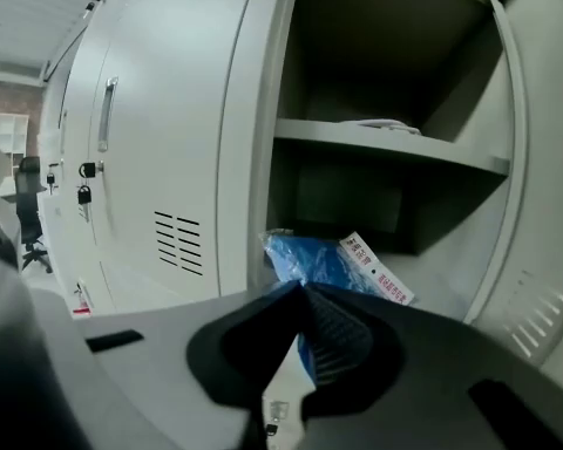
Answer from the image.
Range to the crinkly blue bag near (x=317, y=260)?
5.4 inches

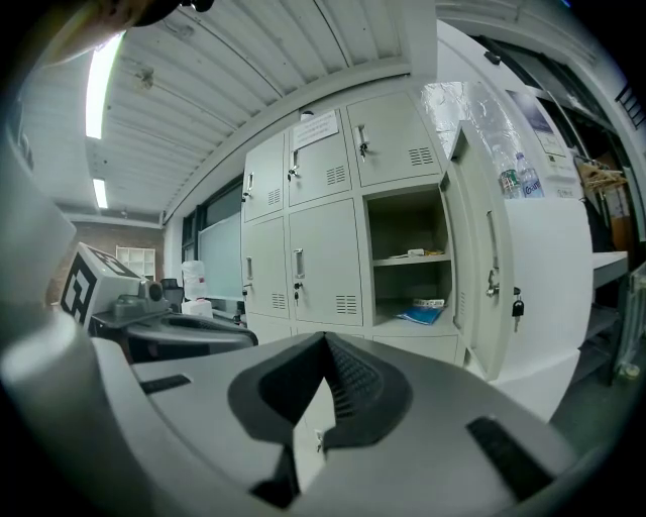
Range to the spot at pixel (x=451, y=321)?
14.6 inches

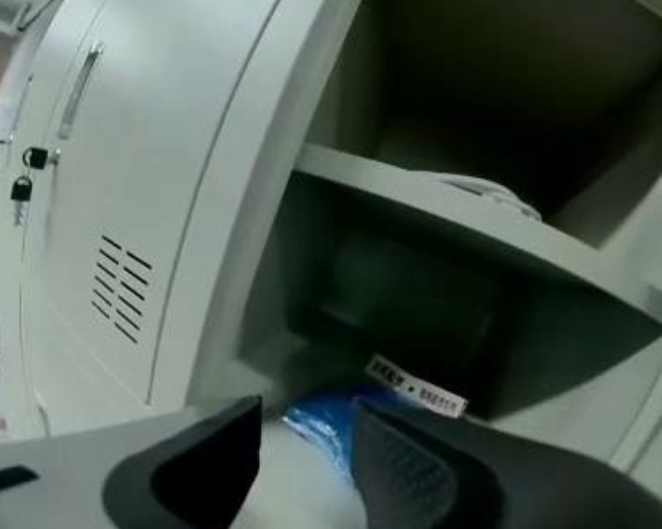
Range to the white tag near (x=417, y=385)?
12.0 inches

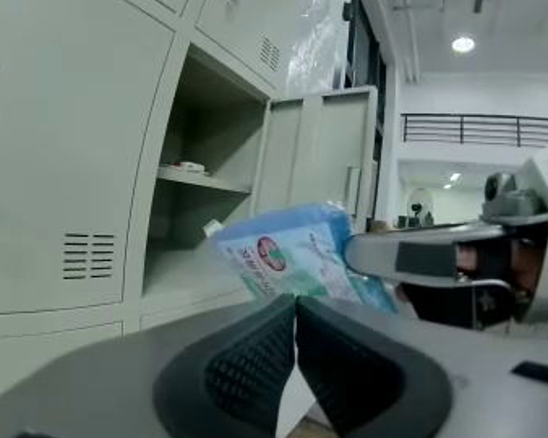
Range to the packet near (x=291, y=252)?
7.5 inches

